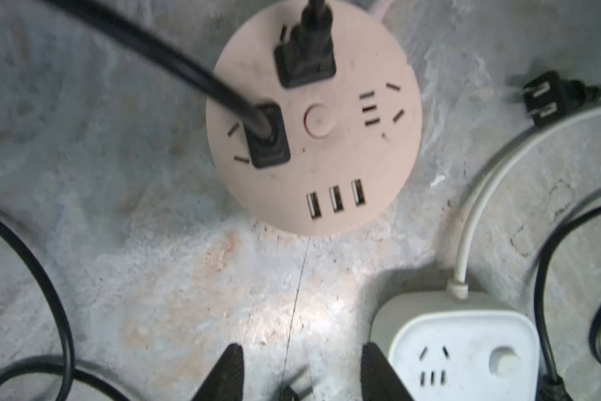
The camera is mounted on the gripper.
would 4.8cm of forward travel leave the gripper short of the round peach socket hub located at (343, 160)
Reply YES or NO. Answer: YES.
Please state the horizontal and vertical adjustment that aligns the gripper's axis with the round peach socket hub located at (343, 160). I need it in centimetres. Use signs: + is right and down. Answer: 2.2, -4.1
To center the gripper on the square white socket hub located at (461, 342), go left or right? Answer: right
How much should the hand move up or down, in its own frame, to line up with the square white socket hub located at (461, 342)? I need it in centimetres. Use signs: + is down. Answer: 5.2
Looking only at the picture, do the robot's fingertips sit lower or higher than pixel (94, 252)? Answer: Lower.
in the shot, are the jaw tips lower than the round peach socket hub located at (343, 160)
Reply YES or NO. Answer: YES.
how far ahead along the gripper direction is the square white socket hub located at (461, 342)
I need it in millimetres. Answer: 43
